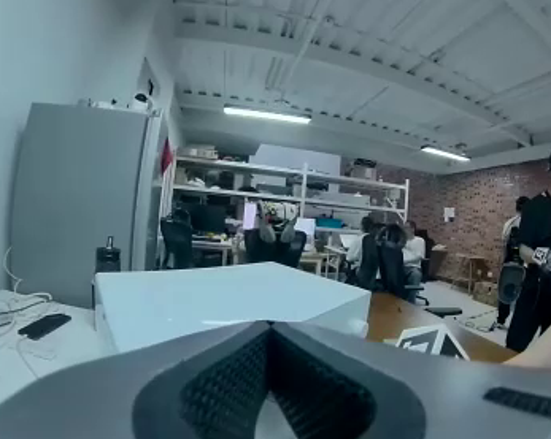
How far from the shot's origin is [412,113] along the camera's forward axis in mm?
3233

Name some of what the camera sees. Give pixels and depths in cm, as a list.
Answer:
- microwave [223, 295]: 39.3 cm

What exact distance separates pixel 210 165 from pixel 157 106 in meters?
1.718

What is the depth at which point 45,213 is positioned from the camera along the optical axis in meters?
0.672

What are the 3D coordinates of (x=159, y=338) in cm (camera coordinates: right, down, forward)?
(-12.5, 13.2, 23.2)

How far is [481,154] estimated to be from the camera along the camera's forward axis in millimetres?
3779

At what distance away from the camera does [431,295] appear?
3.727 meters

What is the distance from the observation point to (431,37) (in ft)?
5.391

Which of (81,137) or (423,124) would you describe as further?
(423,124)

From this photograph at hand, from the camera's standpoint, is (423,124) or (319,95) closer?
(319,95)

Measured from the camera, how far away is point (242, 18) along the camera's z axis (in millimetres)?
1781

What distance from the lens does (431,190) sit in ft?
16.572

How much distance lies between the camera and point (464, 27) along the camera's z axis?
54.80 inches

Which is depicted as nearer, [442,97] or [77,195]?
[77,195]

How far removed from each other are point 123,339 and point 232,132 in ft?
12.976

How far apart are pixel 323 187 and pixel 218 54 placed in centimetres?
276.6

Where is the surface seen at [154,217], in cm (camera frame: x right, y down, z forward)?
(-55.4, -0.3, 102.8)

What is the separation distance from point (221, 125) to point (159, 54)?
221.2 centimetres
